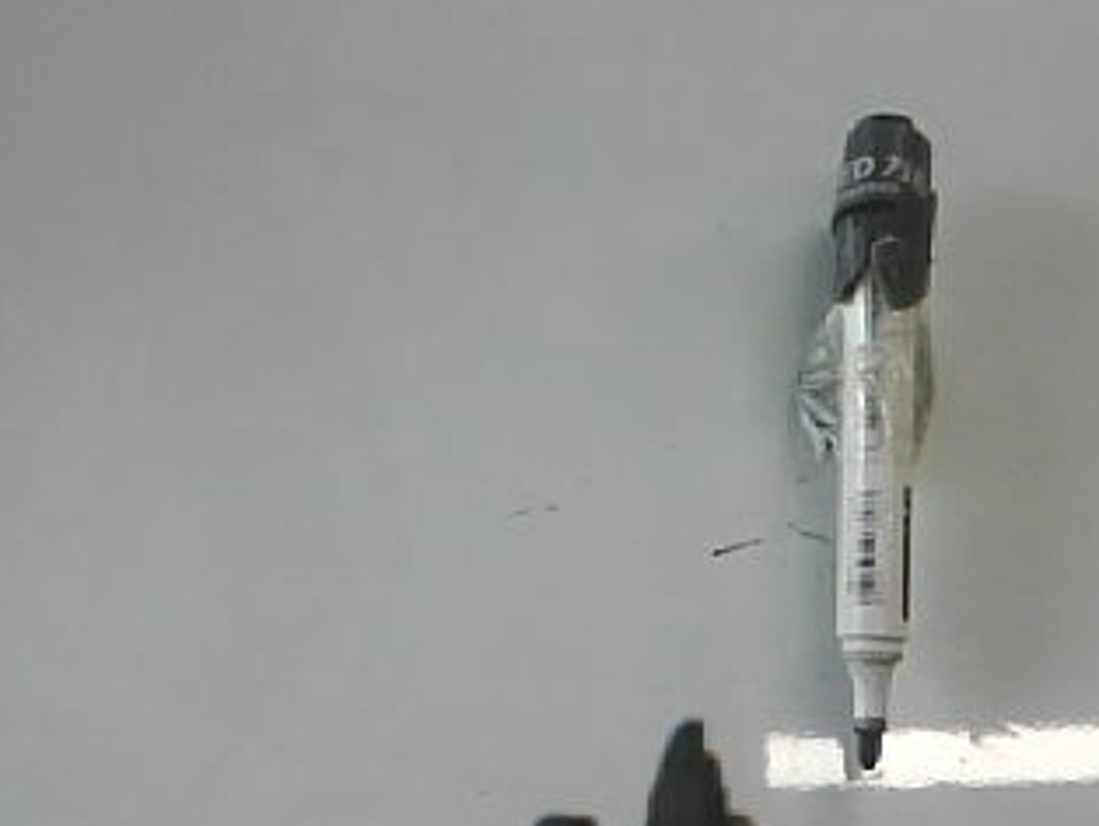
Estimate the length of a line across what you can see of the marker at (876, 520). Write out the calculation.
Actual size ≈ 13.7 cm
Endpoints: (871, 768), (885, 117)
Apparent size = √((885 - 871)² + (768 - 117)²) = 651 px
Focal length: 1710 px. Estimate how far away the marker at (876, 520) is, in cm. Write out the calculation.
Distance = focal length · actual size / apparent size = 1710 · 13.7 / 651 = 36.0 cm
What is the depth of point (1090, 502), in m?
0.379
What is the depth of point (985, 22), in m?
0.402
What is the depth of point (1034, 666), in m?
0.372
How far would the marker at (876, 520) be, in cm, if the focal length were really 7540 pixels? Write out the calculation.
Distance = focal length · actual size / apparent size = 7540 · 13.7 / 651 = 158.7 cm
